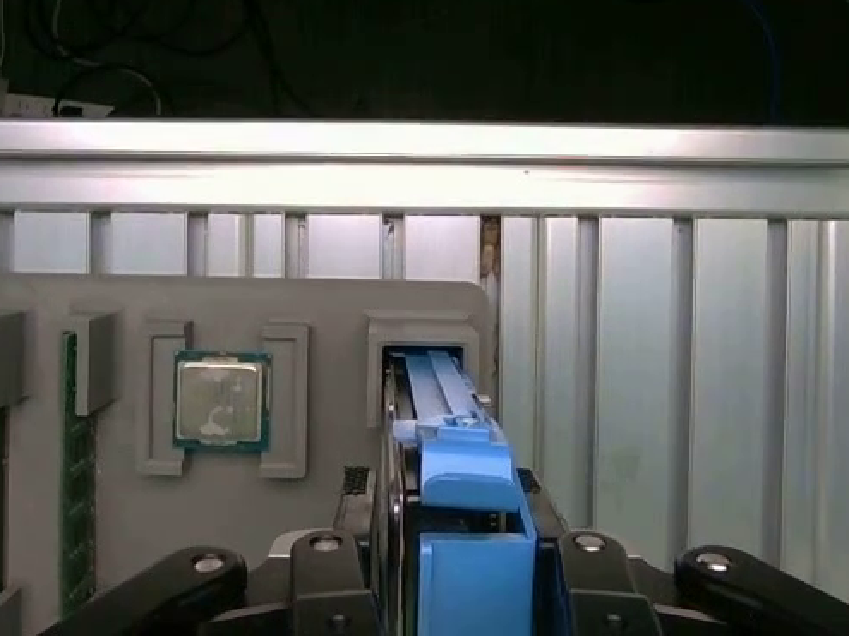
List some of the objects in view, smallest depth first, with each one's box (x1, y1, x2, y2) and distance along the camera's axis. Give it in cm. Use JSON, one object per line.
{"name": "green RAM module", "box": [60, 333, 96, 615], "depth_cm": 25.1}
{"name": "silver CPU chip", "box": [175, 353, 268, 449], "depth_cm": 25.6}
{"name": "white power strip", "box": [2, 93, 113, 118], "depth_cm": 109.1}

